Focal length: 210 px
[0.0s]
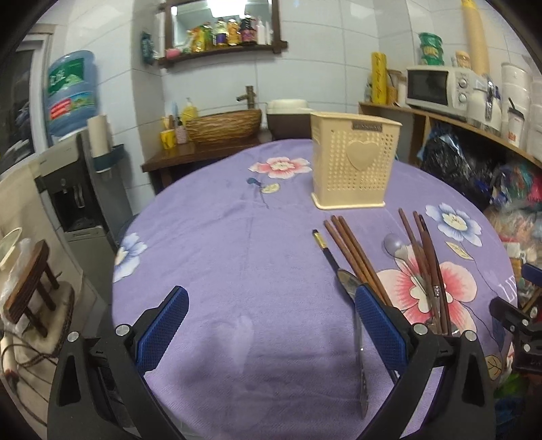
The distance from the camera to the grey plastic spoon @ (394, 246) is 236 millimeters.
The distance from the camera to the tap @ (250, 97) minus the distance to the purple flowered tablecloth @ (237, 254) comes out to 753 millimeters.
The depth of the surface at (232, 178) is 465 millimeters.
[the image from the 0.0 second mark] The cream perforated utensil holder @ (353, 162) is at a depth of 289 millimeters.
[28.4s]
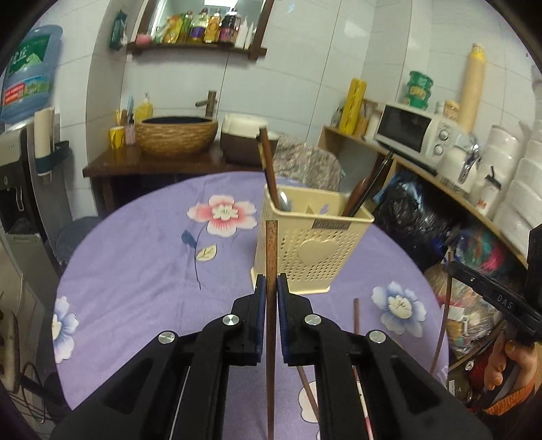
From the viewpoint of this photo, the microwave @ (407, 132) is 758 millimeters away.
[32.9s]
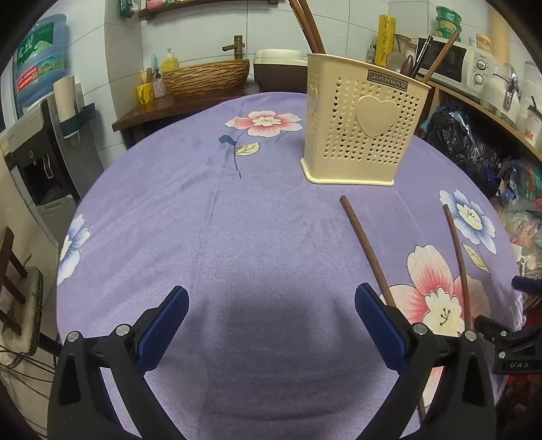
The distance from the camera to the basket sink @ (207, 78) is 585 millimeters.
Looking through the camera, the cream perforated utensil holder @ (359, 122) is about 186 millimeters away.
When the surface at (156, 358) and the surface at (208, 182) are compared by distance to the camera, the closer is the surface at (156, 358).
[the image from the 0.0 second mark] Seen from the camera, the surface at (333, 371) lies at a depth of 134 millimeters.
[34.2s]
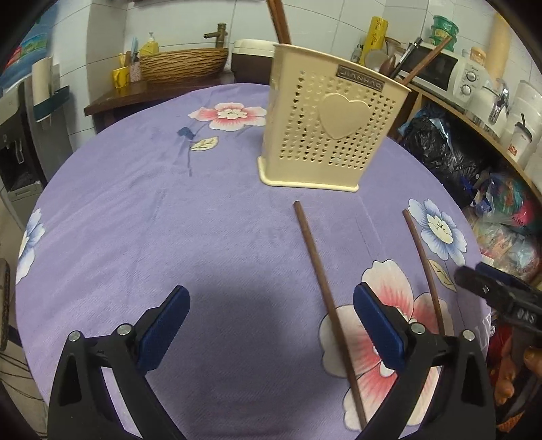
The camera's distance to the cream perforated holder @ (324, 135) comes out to 190 millimeters.
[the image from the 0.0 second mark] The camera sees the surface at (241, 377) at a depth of 134 millimeters.
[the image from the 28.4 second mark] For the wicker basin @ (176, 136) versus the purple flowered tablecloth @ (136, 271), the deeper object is the wicker basin.
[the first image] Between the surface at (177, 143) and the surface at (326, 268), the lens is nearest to the surface at (326, 268).
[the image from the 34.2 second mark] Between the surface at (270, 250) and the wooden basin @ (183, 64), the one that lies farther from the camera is the wooden basin @ (183, 64).
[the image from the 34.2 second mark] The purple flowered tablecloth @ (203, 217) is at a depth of 187 millimeters.
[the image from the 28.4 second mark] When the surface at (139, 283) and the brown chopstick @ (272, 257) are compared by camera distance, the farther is the surface at (139, 283).
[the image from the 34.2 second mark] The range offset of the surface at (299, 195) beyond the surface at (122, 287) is 103 millimeters.
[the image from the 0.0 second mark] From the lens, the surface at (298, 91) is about 1092 millimeters away.
